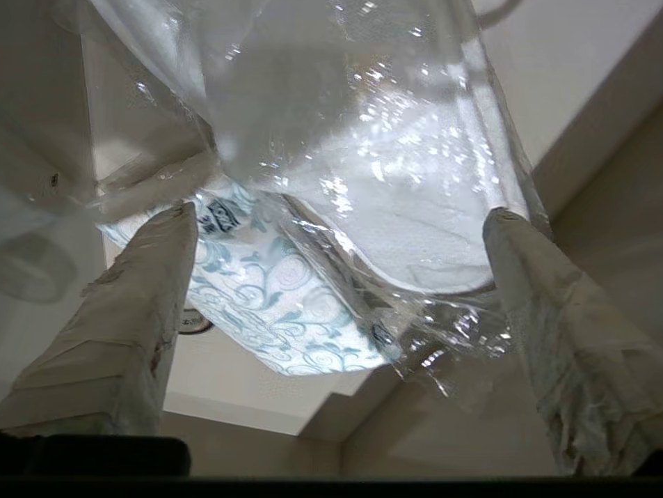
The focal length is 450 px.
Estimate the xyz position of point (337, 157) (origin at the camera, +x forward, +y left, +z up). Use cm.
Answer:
(19.8, -0.2, 4.0)

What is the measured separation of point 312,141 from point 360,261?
3.05 inches

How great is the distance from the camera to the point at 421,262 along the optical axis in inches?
9.53

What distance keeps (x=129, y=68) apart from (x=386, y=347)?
0.21 metres

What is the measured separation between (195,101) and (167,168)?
0.172 feet

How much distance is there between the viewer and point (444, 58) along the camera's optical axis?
17.2cm

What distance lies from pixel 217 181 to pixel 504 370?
0.21 metres

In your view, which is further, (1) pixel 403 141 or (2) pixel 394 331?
(2) pixel 394 331

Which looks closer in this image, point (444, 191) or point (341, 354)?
point (444, 191)

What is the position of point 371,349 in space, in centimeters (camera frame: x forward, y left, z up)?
(29.0, -2.5, -6.5)

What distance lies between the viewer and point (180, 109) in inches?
8.10

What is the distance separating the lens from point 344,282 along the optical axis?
260 millimetres

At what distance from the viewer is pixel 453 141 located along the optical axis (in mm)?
192

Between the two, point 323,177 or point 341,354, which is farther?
point 341,354

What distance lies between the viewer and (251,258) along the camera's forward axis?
0.23 meters

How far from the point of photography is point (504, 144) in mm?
194

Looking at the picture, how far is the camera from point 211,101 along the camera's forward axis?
17.8 cm

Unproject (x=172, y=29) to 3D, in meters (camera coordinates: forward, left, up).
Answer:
(0.167, 0.061, 0.084)

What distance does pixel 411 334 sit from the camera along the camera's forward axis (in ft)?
0.96

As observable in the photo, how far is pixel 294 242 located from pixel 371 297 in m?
0.07

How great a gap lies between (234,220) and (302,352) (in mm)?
116
